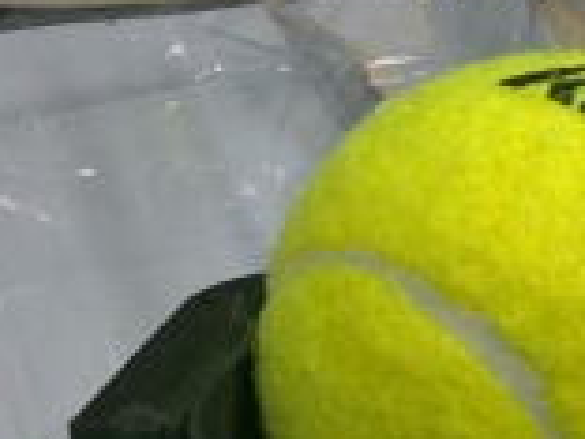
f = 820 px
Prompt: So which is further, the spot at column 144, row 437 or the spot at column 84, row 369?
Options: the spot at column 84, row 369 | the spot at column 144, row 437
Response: the spot at column 84, row 369

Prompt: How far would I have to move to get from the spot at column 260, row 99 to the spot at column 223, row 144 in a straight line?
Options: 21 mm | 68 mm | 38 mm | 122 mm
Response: 38 mm

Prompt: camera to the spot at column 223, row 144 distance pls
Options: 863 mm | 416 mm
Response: 416 mm

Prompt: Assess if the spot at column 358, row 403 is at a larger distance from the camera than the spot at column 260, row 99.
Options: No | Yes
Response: No

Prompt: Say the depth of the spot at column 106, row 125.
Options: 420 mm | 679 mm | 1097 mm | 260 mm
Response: 420 mm

